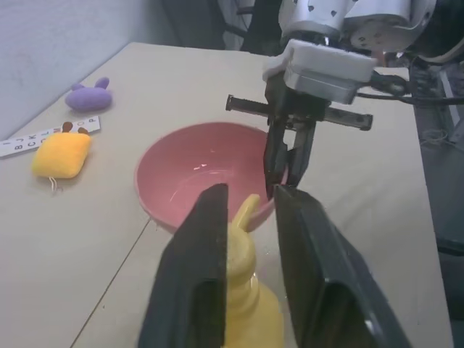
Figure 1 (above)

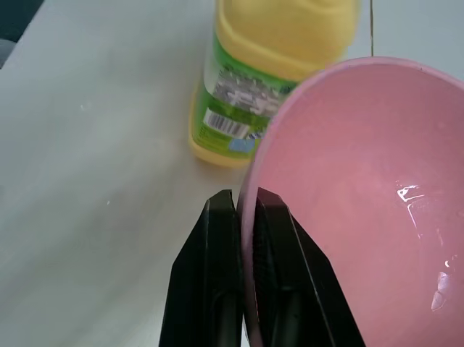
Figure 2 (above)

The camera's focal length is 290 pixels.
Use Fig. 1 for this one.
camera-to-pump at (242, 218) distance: 11.1 cm
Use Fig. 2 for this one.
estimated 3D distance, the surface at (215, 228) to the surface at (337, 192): 9.1 cm
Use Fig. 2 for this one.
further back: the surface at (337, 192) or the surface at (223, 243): The surface at (337, 192)
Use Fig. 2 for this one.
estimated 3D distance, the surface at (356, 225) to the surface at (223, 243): 10.0 cm
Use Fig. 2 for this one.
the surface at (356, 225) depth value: 14.1 cm
